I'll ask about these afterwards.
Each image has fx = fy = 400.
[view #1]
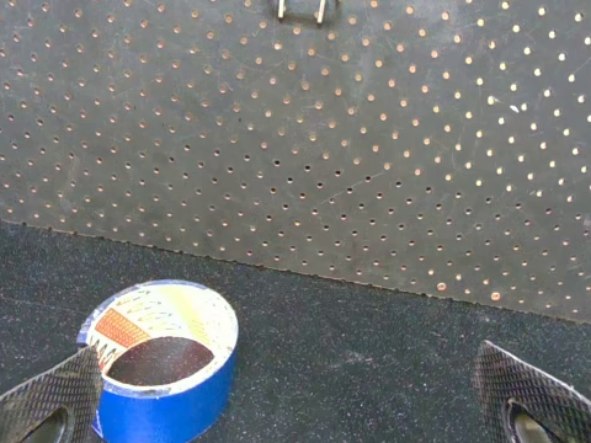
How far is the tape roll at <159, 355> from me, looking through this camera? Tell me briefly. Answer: About 0.278 meters.
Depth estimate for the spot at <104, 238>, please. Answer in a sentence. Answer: I'd say 0.387 meters.
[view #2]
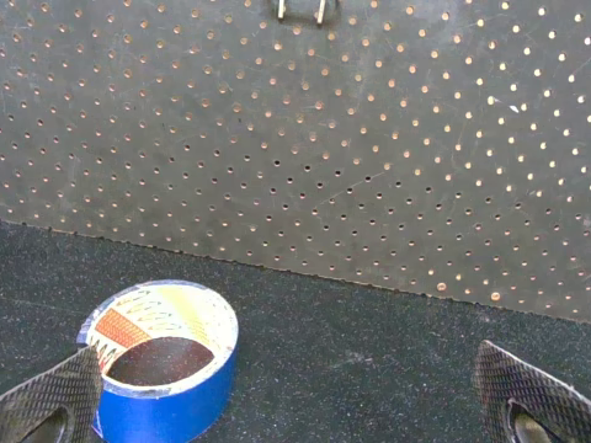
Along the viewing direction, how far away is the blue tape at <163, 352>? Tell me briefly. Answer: Approximately 0.280 meters.
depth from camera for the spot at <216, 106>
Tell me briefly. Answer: Estimated at 0.321 meters.
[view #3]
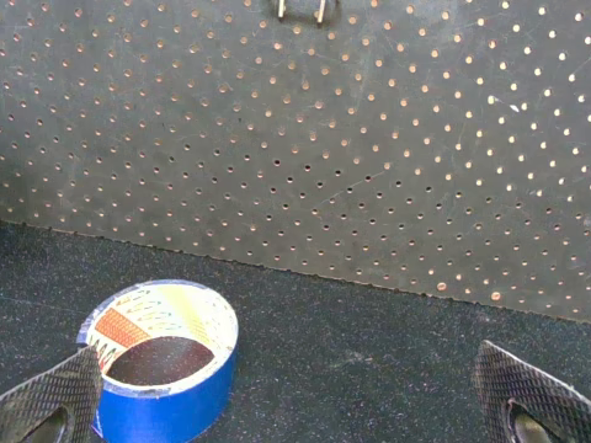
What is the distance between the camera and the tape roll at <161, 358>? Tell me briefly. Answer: Roughly 0.275 meters from the viewpoint.
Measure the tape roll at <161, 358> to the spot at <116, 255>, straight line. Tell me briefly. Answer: Just about 0.132 meters.
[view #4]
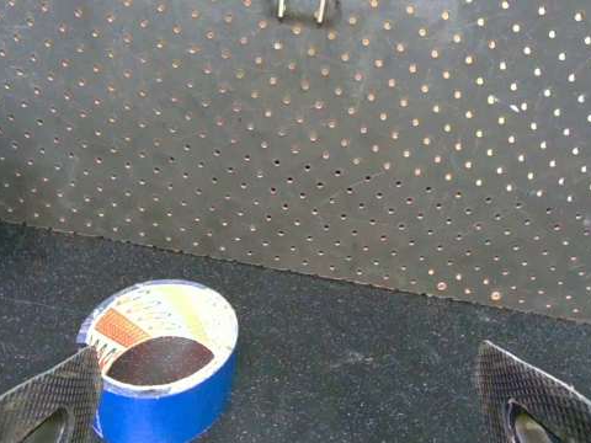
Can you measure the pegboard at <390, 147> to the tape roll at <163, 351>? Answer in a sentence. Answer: I get 0.230 meters.
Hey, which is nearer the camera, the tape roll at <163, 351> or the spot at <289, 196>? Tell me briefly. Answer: The tape roll at <163, 351>, by the look of it.
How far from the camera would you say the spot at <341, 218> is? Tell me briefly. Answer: Around 0.353 meters.
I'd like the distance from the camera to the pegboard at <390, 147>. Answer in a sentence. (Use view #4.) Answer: The depth is 0.321 meters.
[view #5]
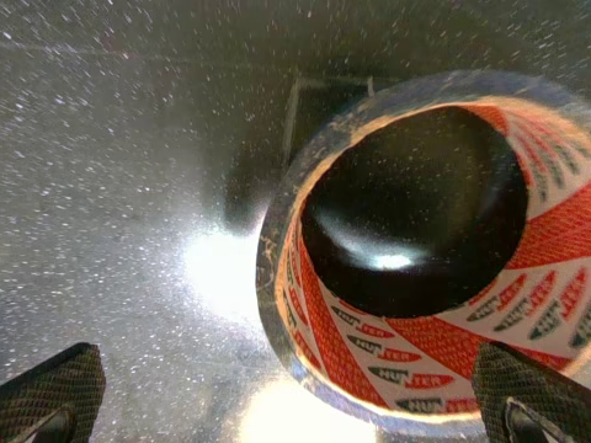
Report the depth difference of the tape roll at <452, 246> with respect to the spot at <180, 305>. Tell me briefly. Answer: Looks like -0.023 meters.
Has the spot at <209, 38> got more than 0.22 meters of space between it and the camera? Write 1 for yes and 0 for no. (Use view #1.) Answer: 1
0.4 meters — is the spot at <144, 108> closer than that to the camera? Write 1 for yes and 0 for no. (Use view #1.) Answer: 1
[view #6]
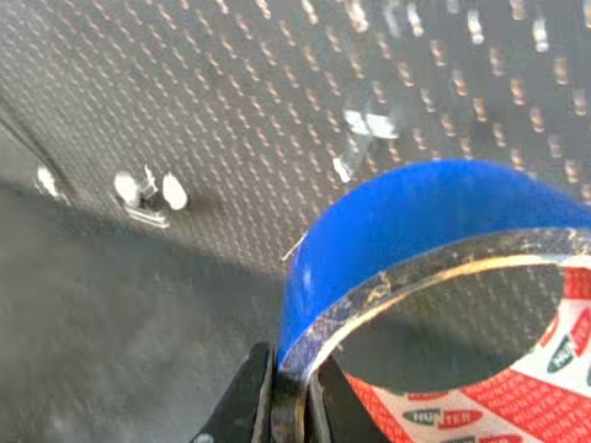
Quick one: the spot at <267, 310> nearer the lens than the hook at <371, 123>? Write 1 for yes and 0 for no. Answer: 0
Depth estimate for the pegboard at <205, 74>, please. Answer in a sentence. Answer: Its depth is about 0.250 meters.
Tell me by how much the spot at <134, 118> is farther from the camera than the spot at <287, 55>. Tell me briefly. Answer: 0.097 meters behind.
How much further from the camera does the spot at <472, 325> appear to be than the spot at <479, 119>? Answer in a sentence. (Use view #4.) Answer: My estimate is 0.048 meters.
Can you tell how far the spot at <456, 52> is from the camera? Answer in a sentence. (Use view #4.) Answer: I'd say 0.287 meters.
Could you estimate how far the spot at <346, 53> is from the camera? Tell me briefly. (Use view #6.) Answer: Somewhere near 0.204 meters.
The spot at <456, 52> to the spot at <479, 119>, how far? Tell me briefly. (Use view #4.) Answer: Straight line: 0.053 meters.
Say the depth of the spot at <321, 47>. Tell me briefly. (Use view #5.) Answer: About 0.131 meters.
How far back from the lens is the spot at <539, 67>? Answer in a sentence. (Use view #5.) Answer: Its depth is about 0.124 meters.
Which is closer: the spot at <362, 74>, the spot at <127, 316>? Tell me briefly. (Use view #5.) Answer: Should be the spot at <362, 74>.
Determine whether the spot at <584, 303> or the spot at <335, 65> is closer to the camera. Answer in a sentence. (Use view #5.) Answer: That would be the spot at <584, 303>.
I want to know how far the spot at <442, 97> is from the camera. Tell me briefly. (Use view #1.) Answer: 0.302 meters.
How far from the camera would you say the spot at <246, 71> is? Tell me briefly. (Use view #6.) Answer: Approximately 0.237 meters.
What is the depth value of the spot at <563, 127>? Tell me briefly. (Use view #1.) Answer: Depth: 0.303 meters.
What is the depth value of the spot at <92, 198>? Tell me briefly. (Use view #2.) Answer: Roughly 0.369 meters.
